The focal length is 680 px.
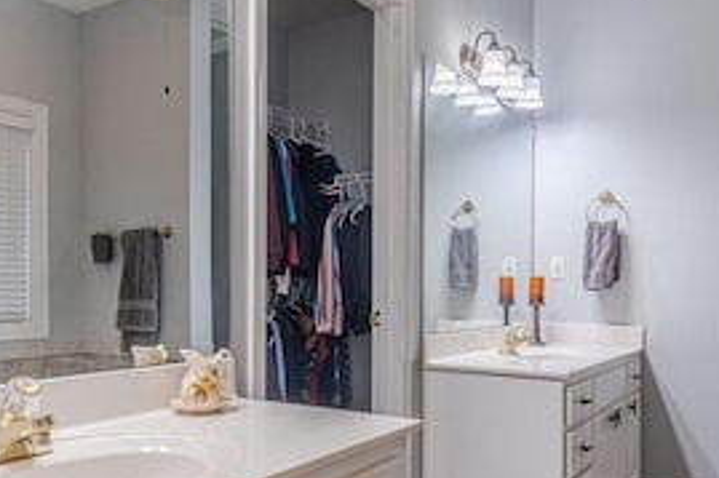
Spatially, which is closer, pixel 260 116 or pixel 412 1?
pixel 260 116

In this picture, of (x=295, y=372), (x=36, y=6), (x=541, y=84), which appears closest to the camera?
(x=36, y=6)

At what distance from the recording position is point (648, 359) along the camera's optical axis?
10.3ft

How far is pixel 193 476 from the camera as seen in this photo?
1.11 m

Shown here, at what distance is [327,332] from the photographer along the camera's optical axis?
2.77 metres

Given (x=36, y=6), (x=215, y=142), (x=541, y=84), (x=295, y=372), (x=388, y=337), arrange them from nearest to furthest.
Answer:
(x=36, y=6)
(x=215, y=142)
(x=388, y=337)
(x=295, y=372)
(x=541, y=84)

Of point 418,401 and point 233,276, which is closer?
point 233,276

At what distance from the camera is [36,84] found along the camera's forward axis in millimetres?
1383

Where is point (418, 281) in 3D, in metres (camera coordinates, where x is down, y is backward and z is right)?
(0.17, -2.53, 0.23)

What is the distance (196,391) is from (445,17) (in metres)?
1.90

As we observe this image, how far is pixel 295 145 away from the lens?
2936mm

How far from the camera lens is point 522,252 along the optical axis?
335cm

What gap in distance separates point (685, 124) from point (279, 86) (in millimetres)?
1954

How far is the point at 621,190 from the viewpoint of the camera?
3254 millimetres

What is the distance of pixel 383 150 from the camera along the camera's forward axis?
2.48m

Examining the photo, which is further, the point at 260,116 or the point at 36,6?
the point at 260,116

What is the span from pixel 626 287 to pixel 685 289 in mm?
260

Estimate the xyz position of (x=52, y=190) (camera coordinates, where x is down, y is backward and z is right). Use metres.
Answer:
(-0.09, -1.38, -0.61)

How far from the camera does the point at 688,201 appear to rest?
309 cm

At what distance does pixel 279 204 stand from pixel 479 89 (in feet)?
3.52

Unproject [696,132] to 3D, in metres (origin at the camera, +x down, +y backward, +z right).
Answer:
(-0.48, -3.09, 1.54)

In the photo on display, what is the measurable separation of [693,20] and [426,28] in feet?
4.57

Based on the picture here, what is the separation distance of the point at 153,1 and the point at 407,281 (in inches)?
50.5
